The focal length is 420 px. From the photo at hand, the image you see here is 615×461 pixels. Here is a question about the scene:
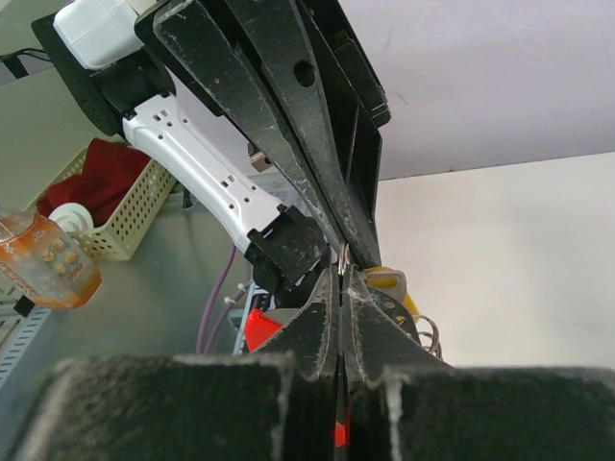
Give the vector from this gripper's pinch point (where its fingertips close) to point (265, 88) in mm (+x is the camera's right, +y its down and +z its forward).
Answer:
(-28, -70, 9)

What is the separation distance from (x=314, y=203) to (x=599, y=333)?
43.8 cm

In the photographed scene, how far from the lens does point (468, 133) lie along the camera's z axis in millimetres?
703

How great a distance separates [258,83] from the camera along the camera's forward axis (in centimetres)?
15.6

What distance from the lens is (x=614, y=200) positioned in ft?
1.816

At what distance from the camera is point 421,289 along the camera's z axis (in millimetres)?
539

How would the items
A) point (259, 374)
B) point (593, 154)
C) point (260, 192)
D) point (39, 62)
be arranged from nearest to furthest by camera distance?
point (259, 374), point (260, 192), point (39, 62), point (593, 154)

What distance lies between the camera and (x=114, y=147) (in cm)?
85.9

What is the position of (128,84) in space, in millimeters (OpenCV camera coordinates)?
(-192, -158, 465)

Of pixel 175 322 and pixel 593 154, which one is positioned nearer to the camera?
pixel 175 322

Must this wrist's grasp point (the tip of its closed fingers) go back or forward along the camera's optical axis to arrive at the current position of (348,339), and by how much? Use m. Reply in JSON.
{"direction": "back", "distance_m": 0.064}

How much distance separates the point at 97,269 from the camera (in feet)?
2.267

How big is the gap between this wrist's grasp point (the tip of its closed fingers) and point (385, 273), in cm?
2.3

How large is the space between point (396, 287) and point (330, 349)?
88 mm

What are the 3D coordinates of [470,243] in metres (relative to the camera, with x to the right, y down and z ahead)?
(0.232, 0.018, 0.570)

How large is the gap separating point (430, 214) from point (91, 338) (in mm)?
531

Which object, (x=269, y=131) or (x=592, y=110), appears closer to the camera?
(x=269, y=131)

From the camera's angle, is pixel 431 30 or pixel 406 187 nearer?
pixel 431 30

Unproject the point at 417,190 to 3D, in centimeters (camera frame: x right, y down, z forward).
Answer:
(18.4, -6.7, 67.8)

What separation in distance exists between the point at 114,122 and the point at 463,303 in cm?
45.3

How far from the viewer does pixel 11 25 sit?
1.996 feet

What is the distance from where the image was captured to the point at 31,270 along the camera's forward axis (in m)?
0.604

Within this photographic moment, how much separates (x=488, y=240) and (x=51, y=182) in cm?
79.4

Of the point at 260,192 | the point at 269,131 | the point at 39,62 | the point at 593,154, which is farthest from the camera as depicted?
the point at 593,154

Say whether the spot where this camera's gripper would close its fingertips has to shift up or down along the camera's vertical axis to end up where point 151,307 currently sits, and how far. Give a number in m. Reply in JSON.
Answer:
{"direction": "down", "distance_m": 0.098}

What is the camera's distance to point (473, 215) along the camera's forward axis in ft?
1.990

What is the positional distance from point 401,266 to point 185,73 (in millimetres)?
461
